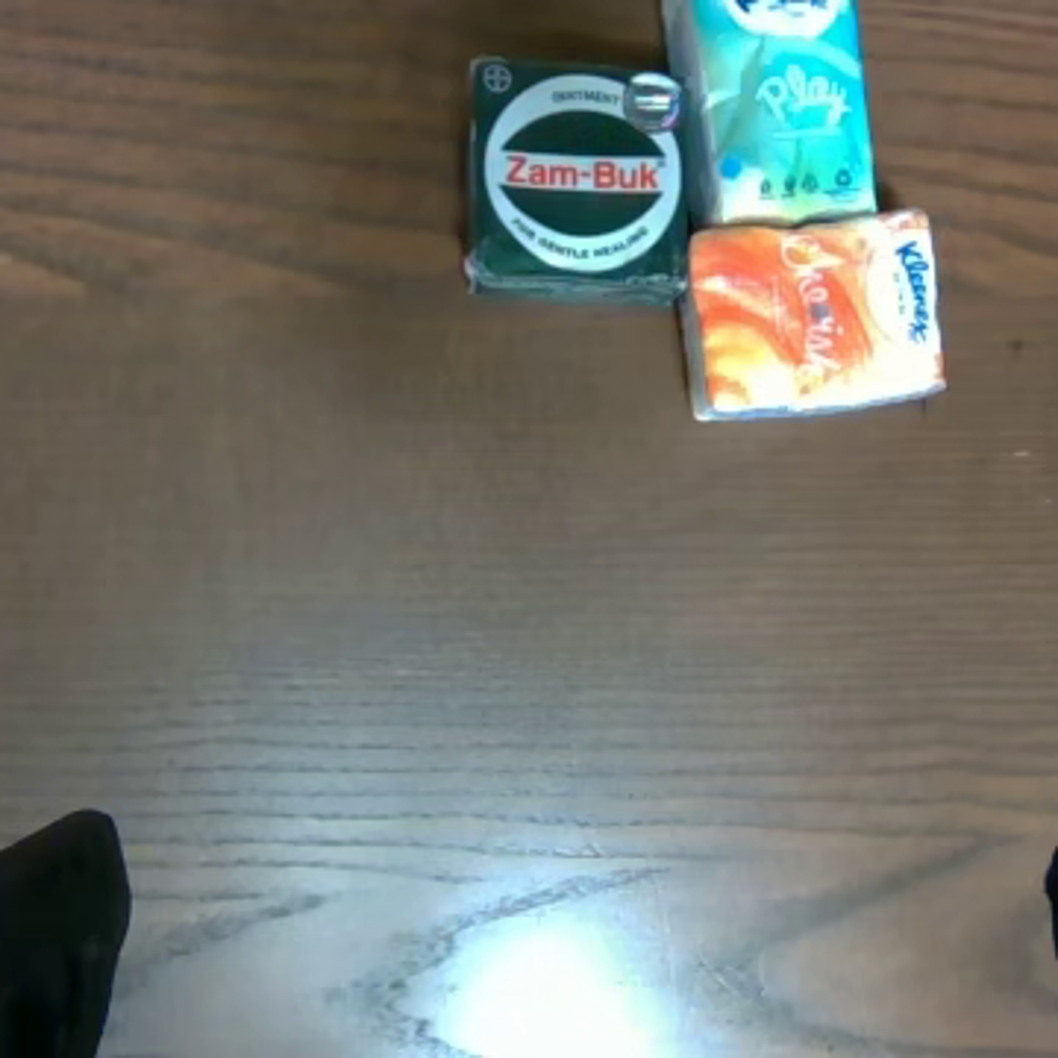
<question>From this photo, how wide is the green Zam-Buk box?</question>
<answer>5.9 cm.</answer>
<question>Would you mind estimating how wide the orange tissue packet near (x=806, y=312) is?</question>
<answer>7.3 cm.</answer>
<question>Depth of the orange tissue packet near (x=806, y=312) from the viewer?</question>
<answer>27.3 cm.</answer>
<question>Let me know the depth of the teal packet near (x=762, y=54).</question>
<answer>26.7 cm.</answer>
